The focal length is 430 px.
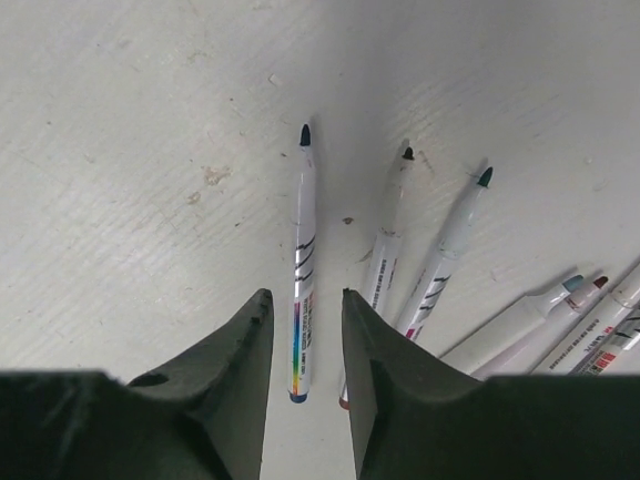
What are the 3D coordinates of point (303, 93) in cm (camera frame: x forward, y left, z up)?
(14.5, 0.6, 4.9)

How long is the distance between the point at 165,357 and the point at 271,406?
0.199 feet

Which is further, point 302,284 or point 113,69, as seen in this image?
point 302,284

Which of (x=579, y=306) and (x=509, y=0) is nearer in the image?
(x=509, y=0)

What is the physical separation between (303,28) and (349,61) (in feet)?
0.058

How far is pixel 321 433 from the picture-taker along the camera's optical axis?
236 mm

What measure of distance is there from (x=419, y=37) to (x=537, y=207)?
0.076 m

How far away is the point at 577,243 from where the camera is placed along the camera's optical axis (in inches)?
6.59

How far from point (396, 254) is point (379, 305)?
1.05 inches

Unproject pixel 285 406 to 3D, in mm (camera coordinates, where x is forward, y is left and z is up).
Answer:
(227, 18, -88)

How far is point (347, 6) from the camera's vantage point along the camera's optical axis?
13.1 centimetres

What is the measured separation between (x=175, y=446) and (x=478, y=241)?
0.145m

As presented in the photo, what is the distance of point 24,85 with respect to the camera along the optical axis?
149 millimetres

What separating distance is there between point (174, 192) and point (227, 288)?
0.159ft

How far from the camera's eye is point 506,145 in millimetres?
150

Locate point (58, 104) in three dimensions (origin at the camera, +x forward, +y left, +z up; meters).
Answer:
(0.151, 0.093, 0.048)

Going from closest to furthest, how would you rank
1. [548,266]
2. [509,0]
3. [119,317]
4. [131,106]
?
[509,0] < [131,106] < [548,266] < [119,317]

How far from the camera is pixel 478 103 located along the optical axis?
14.3 cm

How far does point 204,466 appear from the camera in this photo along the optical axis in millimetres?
60

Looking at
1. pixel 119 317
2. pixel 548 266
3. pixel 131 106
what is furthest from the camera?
pixel 119 317

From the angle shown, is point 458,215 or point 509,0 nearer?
point 509,0

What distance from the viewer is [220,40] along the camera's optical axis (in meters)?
0.138

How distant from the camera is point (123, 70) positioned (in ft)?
0.473
